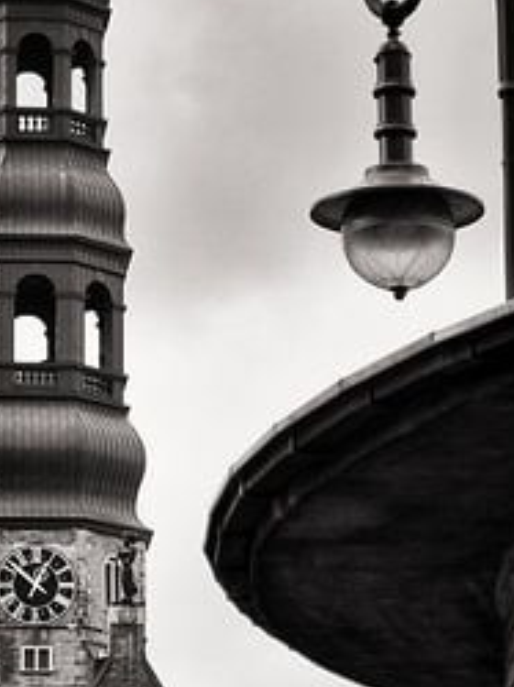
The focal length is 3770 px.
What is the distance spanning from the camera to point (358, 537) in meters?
16.2

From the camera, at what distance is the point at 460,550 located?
53.8ft

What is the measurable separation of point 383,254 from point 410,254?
0.40 feet

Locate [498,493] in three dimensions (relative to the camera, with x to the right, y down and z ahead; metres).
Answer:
(0.96, 0.59, 15.03)

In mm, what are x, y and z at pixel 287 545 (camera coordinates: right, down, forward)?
(131, 876, 16406)

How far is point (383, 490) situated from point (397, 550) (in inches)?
57.8

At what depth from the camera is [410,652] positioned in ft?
64.6

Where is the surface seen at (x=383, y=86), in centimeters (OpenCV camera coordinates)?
(56, -114, 1669)

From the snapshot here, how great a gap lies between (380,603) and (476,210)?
2.53 metres

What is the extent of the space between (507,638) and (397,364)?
4.13 meters

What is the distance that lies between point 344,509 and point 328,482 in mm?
705

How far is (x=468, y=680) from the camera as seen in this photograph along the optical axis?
817 inches

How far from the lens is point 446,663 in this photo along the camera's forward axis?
65.9 feet

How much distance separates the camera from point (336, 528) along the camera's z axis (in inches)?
631

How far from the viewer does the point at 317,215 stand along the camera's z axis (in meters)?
16.3

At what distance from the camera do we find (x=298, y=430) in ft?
46.7

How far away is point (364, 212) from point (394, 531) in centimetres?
136

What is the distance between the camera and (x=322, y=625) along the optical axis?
18.8m
